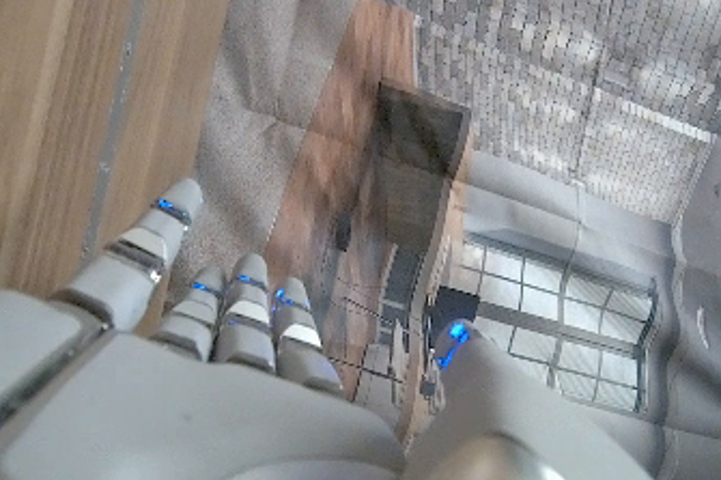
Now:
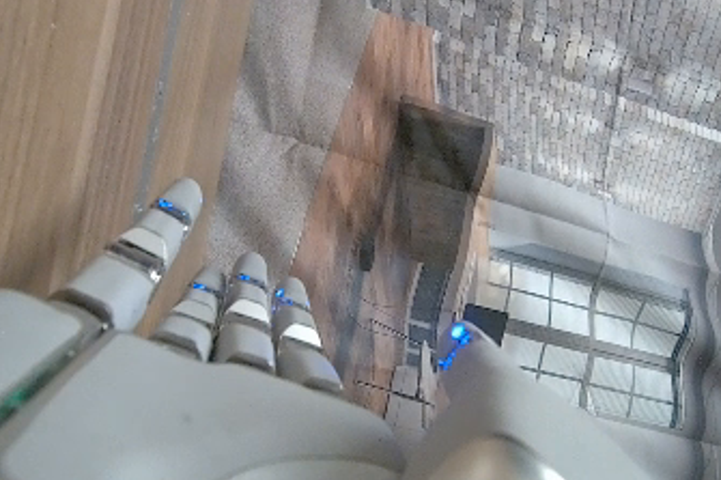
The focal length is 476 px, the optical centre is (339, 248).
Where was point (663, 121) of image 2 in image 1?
[637, 113]
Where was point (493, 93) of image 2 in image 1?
[472, 79]
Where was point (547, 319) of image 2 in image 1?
[518, 303]
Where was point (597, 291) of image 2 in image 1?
[567, 277]
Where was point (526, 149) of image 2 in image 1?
[502, 136]
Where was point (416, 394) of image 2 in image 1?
[387, 372]
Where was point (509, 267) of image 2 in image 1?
[482, 252]
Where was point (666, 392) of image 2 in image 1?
[631, 377]
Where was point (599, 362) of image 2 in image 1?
[567, 347]
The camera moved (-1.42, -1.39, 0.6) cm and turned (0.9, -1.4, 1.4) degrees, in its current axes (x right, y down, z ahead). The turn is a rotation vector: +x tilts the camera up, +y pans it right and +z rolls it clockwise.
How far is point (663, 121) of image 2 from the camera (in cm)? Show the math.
In image 1: (637, 113)
Lens distortion: small, but non-square pixels can throw off triangulation
Estimated depth ≈ 63.3 cm
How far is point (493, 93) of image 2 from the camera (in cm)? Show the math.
In image 1: (472, 79)
Lens distortion: small, but non-square pixels can throw off triangulation
Estimated depth ≈ 59.5 cm
